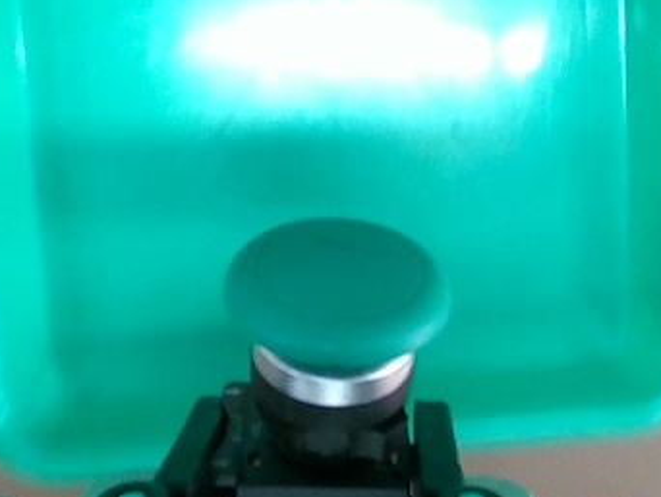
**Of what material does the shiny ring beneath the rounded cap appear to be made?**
The shiny ring appears to be made of metal.

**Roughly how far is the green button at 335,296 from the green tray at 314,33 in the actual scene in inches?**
5.7 inches

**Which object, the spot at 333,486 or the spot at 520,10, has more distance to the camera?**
The spot at 520,10

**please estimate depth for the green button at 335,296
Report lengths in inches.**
5.4 inches

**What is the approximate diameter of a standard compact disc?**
About 12 centimetres

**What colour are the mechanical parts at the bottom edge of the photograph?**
The mechanical parts at the bottom edge are black.

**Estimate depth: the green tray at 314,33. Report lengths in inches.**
10.0 inches

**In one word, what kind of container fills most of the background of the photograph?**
Tray

